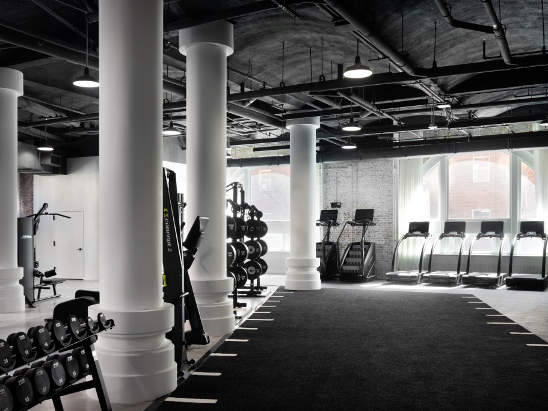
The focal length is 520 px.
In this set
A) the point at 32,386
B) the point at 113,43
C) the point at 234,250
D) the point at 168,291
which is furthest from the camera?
the point at 234,250

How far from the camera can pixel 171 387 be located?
400 cm

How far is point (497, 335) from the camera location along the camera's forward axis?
617 centimetres

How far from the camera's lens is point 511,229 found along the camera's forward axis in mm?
12601

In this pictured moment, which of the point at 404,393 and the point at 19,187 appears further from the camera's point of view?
the point at 19,187

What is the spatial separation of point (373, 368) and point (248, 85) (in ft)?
20.0

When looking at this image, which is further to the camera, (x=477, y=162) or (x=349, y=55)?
(x=477, y=162)

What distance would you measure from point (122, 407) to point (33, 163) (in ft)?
32.2

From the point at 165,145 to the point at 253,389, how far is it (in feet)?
34.3

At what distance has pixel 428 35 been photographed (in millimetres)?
7145

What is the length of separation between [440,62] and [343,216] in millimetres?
6453

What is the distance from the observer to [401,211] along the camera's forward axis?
1357cm

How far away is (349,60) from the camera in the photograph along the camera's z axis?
832 cm

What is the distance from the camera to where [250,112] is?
32.6 ft

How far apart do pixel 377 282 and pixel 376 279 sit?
30.9 inches

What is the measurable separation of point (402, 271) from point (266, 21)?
805 centimetres

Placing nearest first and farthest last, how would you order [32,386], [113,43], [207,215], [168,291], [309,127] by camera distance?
1. [32,386]
2. [113,43]
3. [168,291]
4. [207,215]
5. [309,127]

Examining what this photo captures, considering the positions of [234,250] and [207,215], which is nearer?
[207,215]

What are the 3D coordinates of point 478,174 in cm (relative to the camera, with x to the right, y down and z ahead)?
(514, -79, 1309)

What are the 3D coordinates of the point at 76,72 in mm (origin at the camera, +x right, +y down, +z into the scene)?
(-3339, -2243, 8687)

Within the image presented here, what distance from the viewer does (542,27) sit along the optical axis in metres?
6.70

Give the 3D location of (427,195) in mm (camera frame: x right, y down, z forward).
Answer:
(4018, -268, 13622)

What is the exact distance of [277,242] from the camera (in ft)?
50.3
